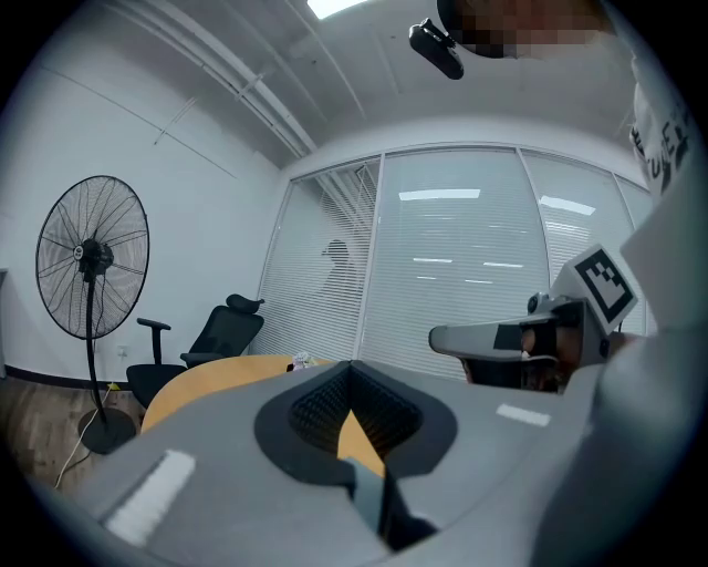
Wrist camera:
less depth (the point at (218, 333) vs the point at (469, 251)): The point at (469, 251).
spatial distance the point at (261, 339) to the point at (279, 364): 82.5 cm.
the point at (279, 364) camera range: 74.5 cm.
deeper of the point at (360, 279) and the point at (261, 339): The point at (261, 339).
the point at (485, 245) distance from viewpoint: 80.8 cm.
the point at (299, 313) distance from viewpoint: 127.5 cm.
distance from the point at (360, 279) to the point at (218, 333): 114.9 cm.
